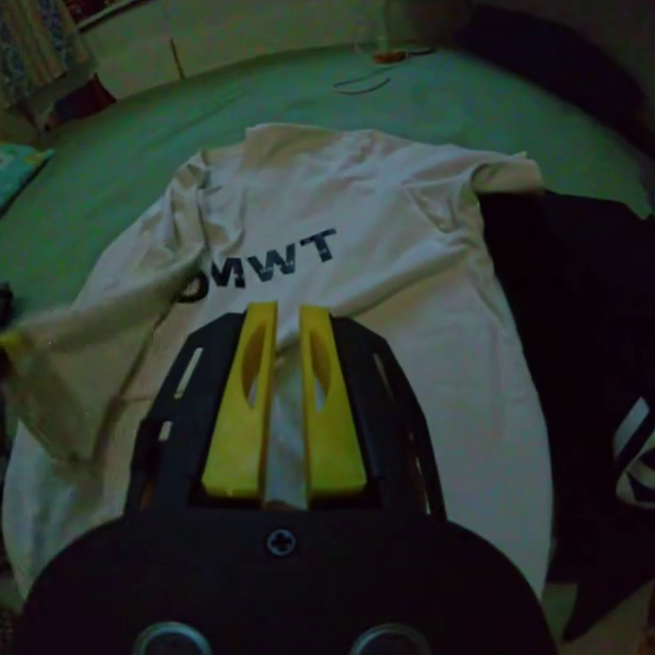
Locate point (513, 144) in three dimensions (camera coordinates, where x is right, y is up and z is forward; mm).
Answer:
(397, 368, 485)

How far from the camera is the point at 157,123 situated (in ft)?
2.402

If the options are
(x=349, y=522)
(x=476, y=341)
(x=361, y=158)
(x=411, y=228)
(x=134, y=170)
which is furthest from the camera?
(x=134, y=170)

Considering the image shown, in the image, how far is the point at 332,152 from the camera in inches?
17.98

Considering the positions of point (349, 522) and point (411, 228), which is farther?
point (411, 228)

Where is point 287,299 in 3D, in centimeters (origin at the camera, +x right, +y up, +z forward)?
(-4.1, 2.9, 30.3)

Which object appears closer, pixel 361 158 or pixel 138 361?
pixel 138 361

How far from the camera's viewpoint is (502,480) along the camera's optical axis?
8.13 inches

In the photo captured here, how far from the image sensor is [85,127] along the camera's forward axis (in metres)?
0.945

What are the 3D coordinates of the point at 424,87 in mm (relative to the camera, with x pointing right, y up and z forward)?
(299, 675, 671)

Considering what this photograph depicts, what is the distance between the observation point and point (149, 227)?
1.283 feet

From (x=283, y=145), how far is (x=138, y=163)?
0.404m

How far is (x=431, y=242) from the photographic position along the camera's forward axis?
0.998 ft

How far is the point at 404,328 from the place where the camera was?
275mm

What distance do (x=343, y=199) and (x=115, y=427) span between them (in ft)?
1.288

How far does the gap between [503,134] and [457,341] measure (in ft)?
1.830

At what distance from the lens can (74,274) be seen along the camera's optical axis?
37.9 cm

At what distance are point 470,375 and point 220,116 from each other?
0.862 meters

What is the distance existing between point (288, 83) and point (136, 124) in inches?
22.07

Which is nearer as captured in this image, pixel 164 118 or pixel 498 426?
pixel 498 426

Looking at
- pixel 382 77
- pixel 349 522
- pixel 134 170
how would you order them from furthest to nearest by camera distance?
pixel 382 77 > pixel 134 170 > pixel 349 522

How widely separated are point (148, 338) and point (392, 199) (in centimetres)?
35.0

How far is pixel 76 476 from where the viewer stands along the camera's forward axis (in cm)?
23.0
